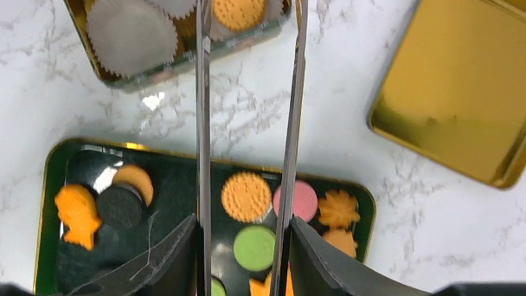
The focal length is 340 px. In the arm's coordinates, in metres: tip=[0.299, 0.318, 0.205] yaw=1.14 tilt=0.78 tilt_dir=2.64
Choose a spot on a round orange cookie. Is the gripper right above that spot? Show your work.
Round orange cookie: pixel (246, 196)
Going straight down, the gripper lands at: (232, 182)
Offset right in the image ≈ 0.013 m
Offset up in the image ≈ -0.013 m
Image right, in the arm's axes = (cos(yaw), sin(yaw)) = (cos(1.14), sin(1.14)) = (0.418, 0.909)
Image up, in the arm's axes = (-sin(yaw), cos(yaw)) = (-0.909, 0.418)
Move = offset right × image right + offset up × image up = 0.013 × (0.418, 0.909) + (-0.013) × (-0.909, 0.418) = (0.017, 0.006) m
Goal = tip + move = (0.299, 0.318) + (0.017, 0.006) = (0.316, 0.324) m
Distance to move = √(0.017² + 0.006²) = 0.018 m
Lined up (within 0.02 m)? 0.018 < 0.02, so yes
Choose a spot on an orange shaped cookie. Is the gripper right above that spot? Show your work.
Orange shaped cookie: pixel (338, 207)
Going straight down, the gripper lands at: (232, 182)
Offset right in the image ≈ 0.104 m
Offset up in the image ≈ -0.026 m
Image right, in the arm's axes = (cos(yaw), sin(yaw)) = (cos(1.14), sin(1.14)) = (0.418, 0.909)
Image up, in the arm's axes = (-sin(yaw), cos(yaw)) = (-0.909, 0.418)
Move = offset right × image right + offset up × image up = 0.104 × (0.418, 0.909) + (-0.026) × (-0.909, 0.418) = (0.067, 0.084) m
Goal = tip + move = (0.299, 0.318) + (0.067, 0.084) = (0.366, 0.402) m
Distance to move = √(0.067² + 0.084²) = 0.107 m
Lined up (within 0.02 m)? 0.107 ≥ 0.02, so no
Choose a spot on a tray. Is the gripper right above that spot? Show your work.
Tray: pixel (80, 161)
Going straight down, the gripper lands at: (232, 182)
Offset right in the image ≈ -0.146 m
Offset up in the image ≈ 0.022 m
Image right, in the arm's axes = (cos(yaw), sin(yaw)) = (cos(1.14), sin(1.14)) = (0.418, 0.909)
Image up, in the arm's axes = (-sin(yaw), cos(yaw)) = (-0.909, 0.418)
Move = offset right × image right + offset up × image up = -0.146 × (0.418, 0.909) + 0.022 × (-0.909, 0.418) = (-0.081, -0.124) m
Goal = tip + move = (0.299, 0.318) + (-0.081, -0.124) = (0.218, 0.194) m
Distance to move = √((-0.081)² + (-0.124)²) = 0.148 m
Lined up (within 0.02 m)? 0.148 ≥ 0.02, so no
